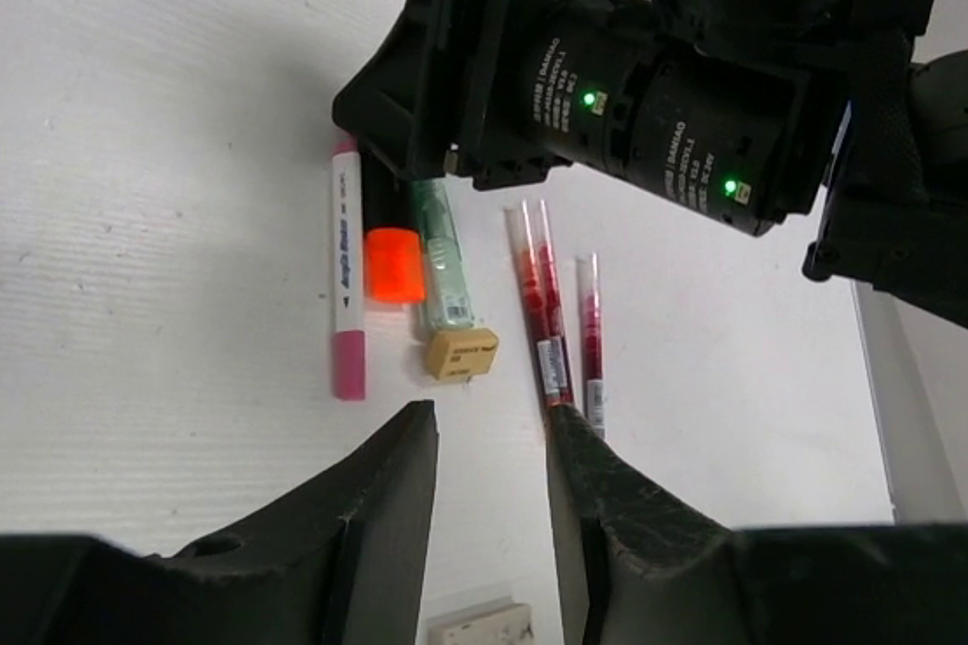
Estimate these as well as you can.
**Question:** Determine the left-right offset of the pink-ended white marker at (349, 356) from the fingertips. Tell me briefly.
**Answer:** Looks like 7 centimetres left.

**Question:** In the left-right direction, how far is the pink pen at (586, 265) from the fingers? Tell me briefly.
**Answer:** Best guess: 5 centimetres right.

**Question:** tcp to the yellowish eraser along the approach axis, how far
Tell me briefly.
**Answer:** 12 centimetres from the fingertips.

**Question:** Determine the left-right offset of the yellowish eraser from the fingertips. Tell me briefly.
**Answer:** For the yellowish eraser: 2 centimetres left.

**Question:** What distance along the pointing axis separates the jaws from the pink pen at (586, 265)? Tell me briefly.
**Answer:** Around 23 centimetres forward.

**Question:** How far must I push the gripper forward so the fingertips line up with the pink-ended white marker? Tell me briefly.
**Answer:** Approx. 10 centimetres.

